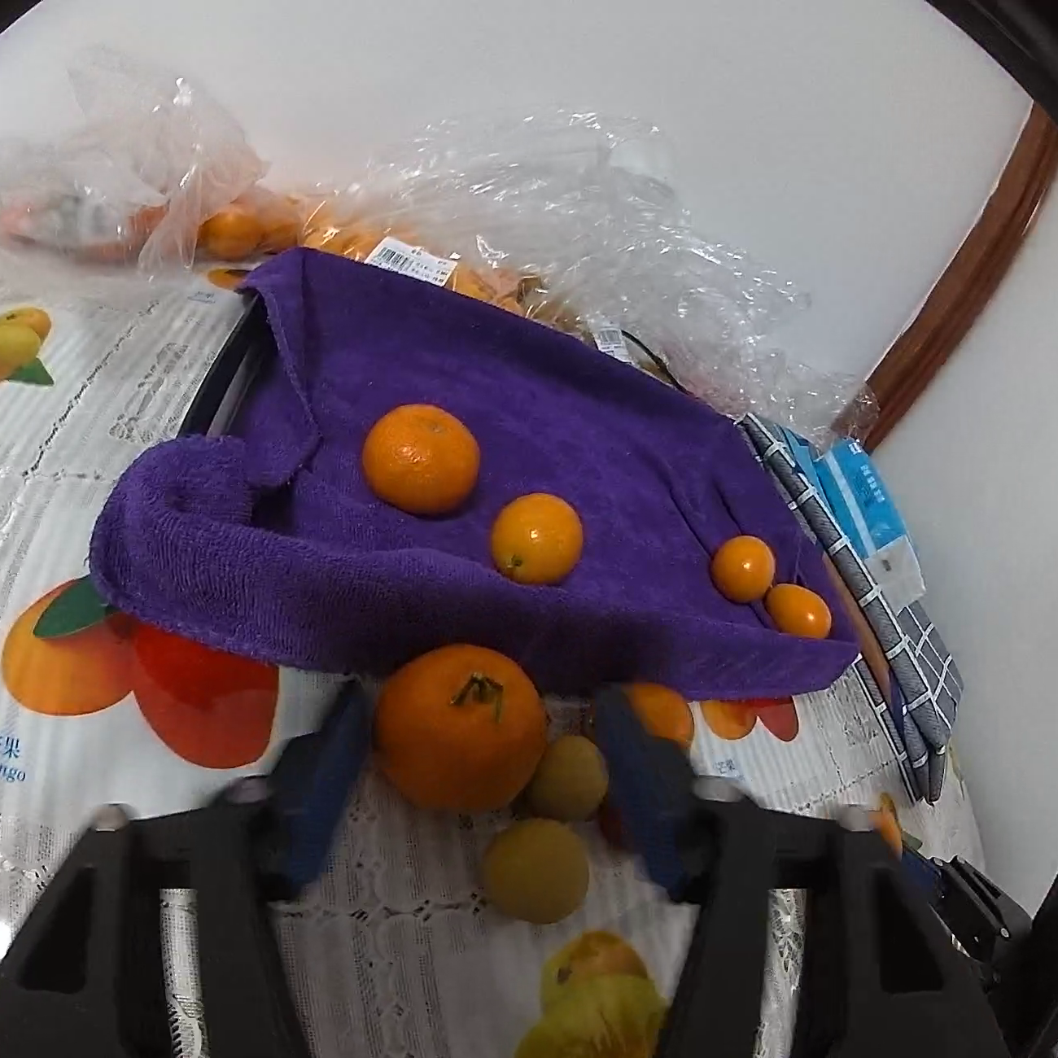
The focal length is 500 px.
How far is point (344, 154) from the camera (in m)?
0.28
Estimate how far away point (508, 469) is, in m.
0.22
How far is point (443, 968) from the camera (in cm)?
9.2
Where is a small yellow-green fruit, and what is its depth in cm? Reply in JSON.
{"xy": [567, 776], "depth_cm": 12.3}
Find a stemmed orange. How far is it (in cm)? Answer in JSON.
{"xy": [460, 723], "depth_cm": 10.3}
